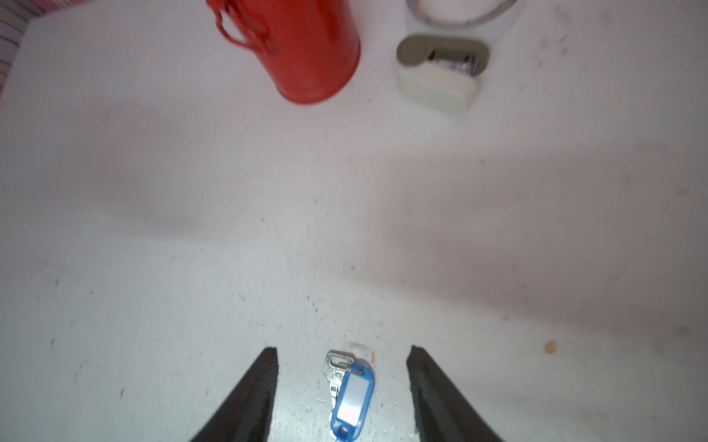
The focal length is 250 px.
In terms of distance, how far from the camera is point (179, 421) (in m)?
0.21

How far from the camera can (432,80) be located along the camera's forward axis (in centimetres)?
18.2

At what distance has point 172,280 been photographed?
244 mm

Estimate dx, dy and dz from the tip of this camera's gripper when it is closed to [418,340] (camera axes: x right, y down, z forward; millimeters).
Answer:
(56, 28, 77)

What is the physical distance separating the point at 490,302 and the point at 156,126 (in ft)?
1.25

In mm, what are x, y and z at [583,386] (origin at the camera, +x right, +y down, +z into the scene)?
(141, 90, 143)

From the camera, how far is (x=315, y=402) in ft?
0.60

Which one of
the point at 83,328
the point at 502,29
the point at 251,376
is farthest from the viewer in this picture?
the point at 83,328

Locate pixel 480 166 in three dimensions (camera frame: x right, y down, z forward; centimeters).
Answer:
(10.4, -3.7, 18.3)

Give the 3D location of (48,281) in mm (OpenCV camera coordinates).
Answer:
(-352, 70, 298)

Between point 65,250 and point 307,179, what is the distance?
0.32m

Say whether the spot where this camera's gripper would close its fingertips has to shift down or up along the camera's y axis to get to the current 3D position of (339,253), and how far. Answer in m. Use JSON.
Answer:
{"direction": "up", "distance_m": 0.025}

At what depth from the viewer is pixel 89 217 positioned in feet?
0.98

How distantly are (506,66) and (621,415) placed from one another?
22.1 cm

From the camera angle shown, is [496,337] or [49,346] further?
[49,346]

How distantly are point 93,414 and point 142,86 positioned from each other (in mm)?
353

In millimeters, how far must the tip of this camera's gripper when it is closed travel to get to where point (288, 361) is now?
121

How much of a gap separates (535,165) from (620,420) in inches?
5.69

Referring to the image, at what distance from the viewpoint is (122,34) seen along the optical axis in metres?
0.36

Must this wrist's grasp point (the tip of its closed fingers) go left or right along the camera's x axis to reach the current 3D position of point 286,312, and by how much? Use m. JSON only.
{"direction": "left", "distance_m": 0.043}

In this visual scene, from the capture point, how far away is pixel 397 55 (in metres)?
0.19

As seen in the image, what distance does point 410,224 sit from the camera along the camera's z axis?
0.620 ft

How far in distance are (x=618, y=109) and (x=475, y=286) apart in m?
0.15

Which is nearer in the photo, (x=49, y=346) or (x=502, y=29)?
(x=502, y=29)

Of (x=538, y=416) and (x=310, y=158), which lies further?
(x=310, y=158)

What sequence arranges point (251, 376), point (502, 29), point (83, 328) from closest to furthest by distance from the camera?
point (251, 376) < point (502, 29) < point (83, 328)

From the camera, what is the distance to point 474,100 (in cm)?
19.2
